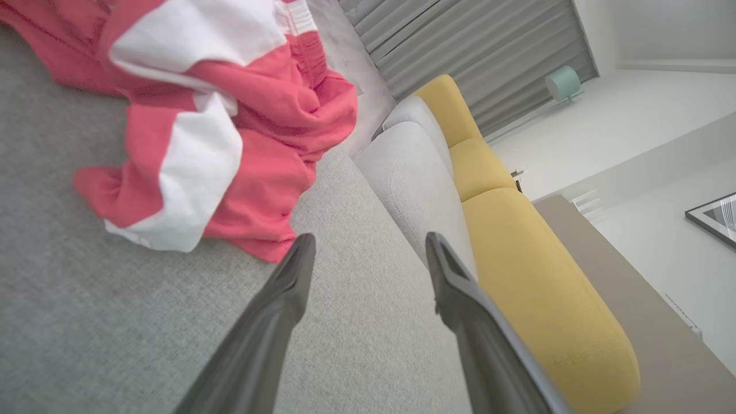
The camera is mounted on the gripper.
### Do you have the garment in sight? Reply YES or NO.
YES

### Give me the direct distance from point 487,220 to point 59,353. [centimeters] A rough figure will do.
149 centimeters

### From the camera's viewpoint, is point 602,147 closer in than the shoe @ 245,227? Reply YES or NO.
I can't answer that: there isn't a shoe in the photo.

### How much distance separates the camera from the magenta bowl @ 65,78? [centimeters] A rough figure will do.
I can't tell, because I don't see any magenta bowl.

